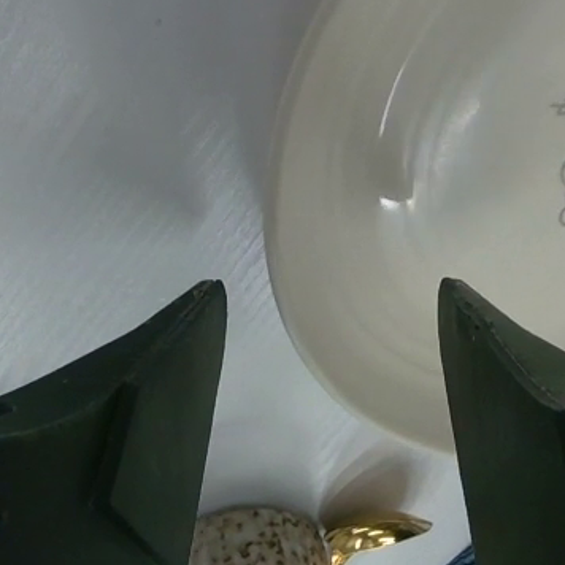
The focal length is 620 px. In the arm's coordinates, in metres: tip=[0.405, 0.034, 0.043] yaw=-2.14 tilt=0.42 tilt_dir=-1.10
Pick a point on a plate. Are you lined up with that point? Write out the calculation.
Plate: at (556, 97)
Where the gripper would land: (312, 249)
Offset right in the picture ≈ 0.063 m
Offset up in the picture ≈ 0.038 m
Picture right, in the arm's axes = (cos(yaw), sin(yaw)) = (cos(-2.14), sin(-2.14)) = (-0.539, -0.842)
Picture up, in the arm's axes = (-sin(yaw), cos(yaw)) = (0.842, -0.539)
Move = offset right × picture right + offset up × picture up = 0.063 × (-0.539, -0.842) + 0.038 × (0.842, -0.539) = (-0.002, -0.074) m
New position = tip + move = (0.405, 0.034) + (-0.002, -0.074) = (0.403, -0.040) m
Length of the move = √((-0.002)² + (-0.074)²) = 0.074 m
Lined up (within 0.02 m)? 0.074 ≥ 0.02, so no
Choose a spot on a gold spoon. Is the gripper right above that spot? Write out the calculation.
Gold spoon: at (368, 532)
Where the gripper would land: (312, 249)
Offset right in the picture ≈ 0.017 m
Offset up in the picture ≈ -0.127 m
Picture right, in the arm's axes = (cos(yaw), sin(yaw)) = (cos(-2.14), sin(-2.14)) = (-0.539, -0.842)
Picture up, in the arm's axes = (-sin(yaw), cos(yaw)) = (0.842, -0.539)
Move = offset right × picture right + offset up × picture up = 0.017 × (-0.539, -0.842) + (-0.127) × (0.842, -0.539) = (-0.116, 0.054) m
New position = tip + move = (0.405, 0.034) + (-0.116, 0.054) = (0.289, 0.088) m
Length of the move = √((-0.116)² + 0.054²) = 0.128 m
Lined up (within 0.02 m)? 0.128 ≥ 0.02, so no
